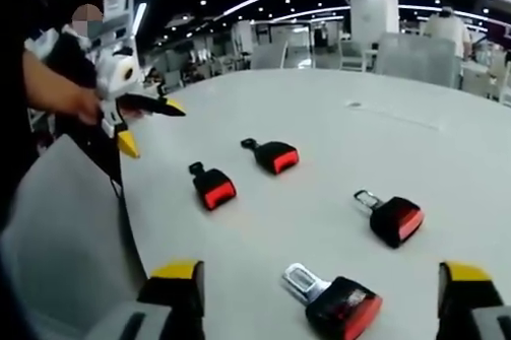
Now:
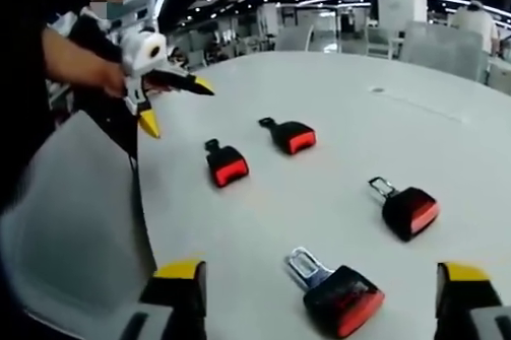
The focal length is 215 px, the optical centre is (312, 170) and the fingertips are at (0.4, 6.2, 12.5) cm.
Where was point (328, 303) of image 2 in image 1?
[329, 313]
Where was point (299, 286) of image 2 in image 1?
[298, 300]
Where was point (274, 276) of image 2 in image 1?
[272, 293]
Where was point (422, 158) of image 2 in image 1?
[402, 168]
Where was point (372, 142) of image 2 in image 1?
[353, 156]
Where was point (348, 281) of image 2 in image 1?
[347, 290]
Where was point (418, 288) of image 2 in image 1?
[412, 292]
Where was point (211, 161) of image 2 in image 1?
[198, 185]
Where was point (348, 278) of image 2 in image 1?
[346, 287]
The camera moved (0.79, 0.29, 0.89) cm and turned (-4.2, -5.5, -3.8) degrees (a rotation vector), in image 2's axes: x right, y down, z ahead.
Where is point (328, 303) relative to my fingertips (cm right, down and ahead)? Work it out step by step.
Same point in image 1: (329, 313)
Lens distortion: too large to triangulate
Depth ≈ 12.8 cm
Right of the camera ≈ 1.1 cm
Down from the camera ≈ 9.2 cm
From the fingertips = (right, down, depth) − fingertips = (1.1, 9.2, 12.8) − (0.4, 6.2, 12.5) = (0.7, 3.0, 0.3) cm
Between the fingers? no
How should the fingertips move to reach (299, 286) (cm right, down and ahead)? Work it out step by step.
Same point in image 1: (298, 300)
Lens distortion: too large to triangulate
Depth ≈ 16.9 cm
Right of the camera ≈ -1.2 cm
Down from the camera ≈ 10.2 cm
From the fingertips = (right, down, depth) − fingertips = (-1.2, 10.2, 16.9) − (0.4, 6.2, 12.5) = (-1.6, 4.0, 4.4) cm
Between the fingers? no
